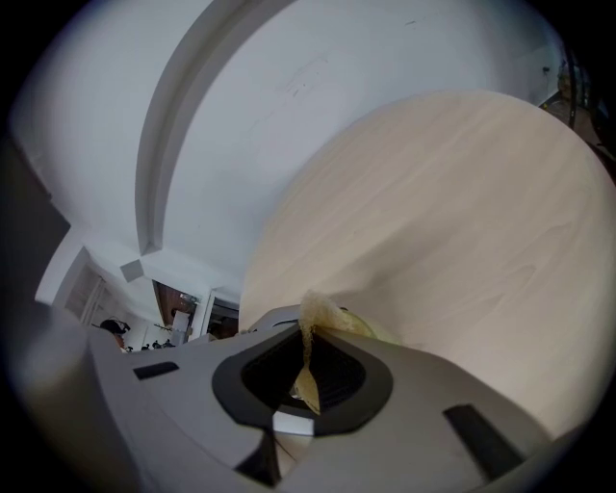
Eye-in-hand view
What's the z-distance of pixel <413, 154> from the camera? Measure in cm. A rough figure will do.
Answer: 21 centimetres
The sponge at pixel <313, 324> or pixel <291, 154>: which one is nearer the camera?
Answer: the sponge at pixel <313, 324>
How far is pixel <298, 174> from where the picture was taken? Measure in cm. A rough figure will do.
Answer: 63 centimetres
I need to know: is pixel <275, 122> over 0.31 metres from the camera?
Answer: yes
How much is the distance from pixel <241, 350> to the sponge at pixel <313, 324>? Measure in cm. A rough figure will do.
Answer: 6 centimetres
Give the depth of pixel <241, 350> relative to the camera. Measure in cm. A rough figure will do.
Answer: 6 centimetres
